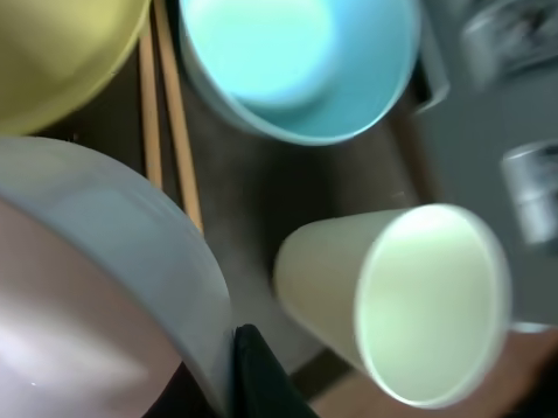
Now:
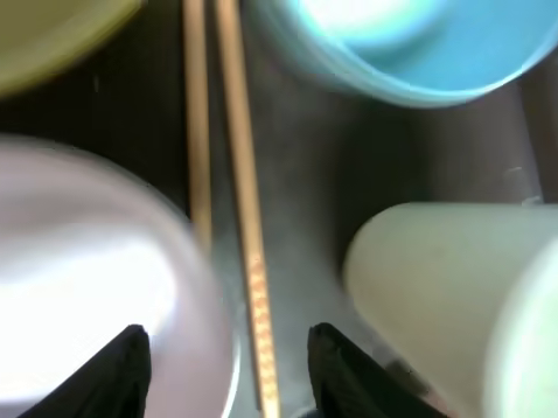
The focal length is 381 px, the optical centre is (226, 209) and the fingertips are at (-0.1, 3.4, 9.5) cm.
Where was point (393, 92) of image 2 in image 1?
[286, 139]
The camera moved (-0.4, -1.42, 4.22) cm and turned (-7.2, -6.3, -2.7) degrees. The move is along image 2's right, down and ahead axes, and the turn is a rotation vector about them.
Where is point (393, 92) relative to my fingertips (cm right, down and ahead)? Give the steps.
In image 1: (286, 139)
Lens distortion: small
With the camera's turn undone = (286, 139) rotated by (7.2, 6.3, 2.7) degrees = (337, 90)
Disparity in x = 337 - 393 = -56 px
Pixels from centre = 337 - 226 = 111 px
Depth = (focal length · move right - pixels from centre · move ahead) / disparity = (381 · (-0.4) - 111 · 4.22) / (-56) = (-152.4 - 468.42) / (-56) = -620.82 / (-56) = 11.1 cm
Right of the camera = (x - centre x) · depth / focal length = (393 - 226) · 11.1 / 381 = 4.9 cm
Down from the camera = (y - centre y) · depth / focal length = (92 - 209) · 11.1 / 381 = -3.4 cm
Offset = (right, down, depth) - fingertips = (4.9, -3.4, 11.1) - (-0.1, 3.4, 9.5) = (5.0, -6.8, 1.6) cm
Would closing now pinch that exact spot? no
